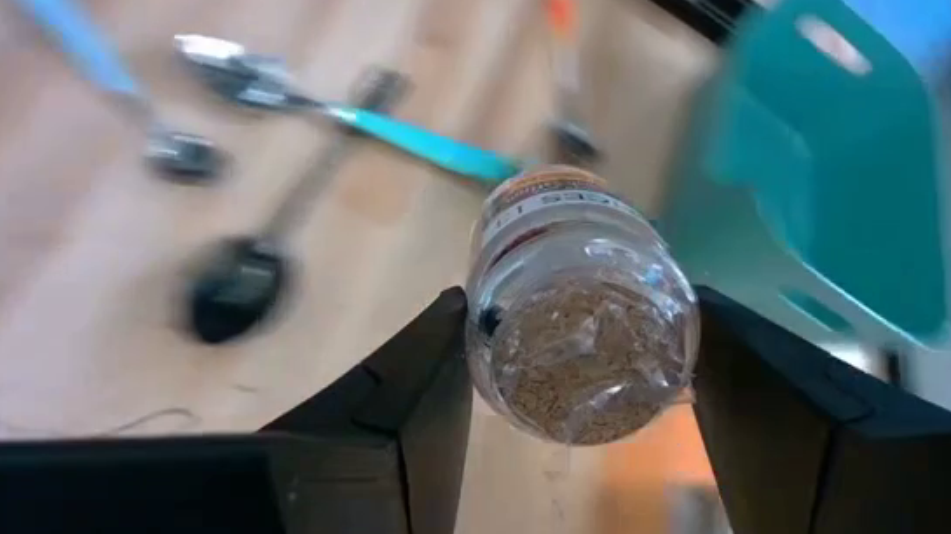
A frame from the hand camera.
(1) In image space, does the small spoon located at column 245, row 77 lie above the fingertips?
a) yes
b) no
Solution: a
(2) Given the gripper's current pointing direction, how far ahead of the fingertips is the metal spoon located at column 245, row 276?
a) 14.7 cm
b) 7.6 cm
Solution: a
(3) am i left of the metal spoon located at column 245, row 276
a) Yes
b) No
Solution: b
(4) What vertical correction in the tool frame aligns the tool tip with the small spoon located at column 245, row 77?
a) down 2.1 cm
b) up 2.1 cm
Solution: b
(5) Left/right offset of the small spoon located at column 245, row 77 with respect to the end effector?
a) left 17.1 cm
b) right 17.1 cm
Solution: a
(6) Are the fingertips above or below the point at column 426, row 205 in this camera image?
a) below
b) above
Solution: a
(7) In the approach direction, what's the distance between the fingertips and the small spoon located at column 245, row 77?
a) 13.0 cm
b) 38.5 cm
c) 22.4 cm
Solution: c
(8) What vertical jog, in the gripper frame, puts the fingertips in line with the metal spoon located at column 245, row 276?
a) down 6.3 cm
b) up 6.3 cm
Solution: a
